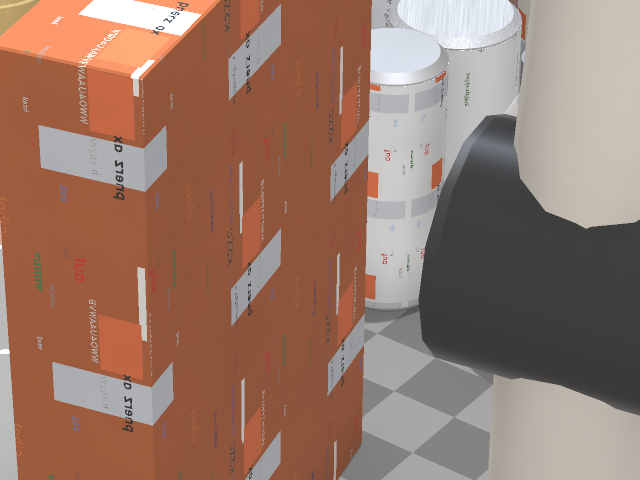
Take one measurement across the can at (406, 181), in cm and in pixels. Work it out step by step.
Actual size ≈ 13.8 cm
Endpoints: (403, 309), (410, 30)
Size in the image = √((410 - 403)² + (309 - 30)²) = 279 px
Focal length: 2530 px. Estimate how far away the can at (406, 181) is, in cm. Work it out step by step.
Distance from the camera = focal length × actual size / size in the image = 2530 × 13.8 / 279 = 125.1 cm
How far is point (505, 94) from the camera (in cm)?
125.4
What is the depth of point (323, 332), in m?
1.066
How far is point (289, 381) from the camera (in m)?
1.038
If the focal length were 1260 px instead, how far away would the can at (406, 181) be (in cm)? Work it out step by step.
Distance from the camera = focal length × actual size / size in the image = 1260 × 13.8 / 279 = 62.3 cm
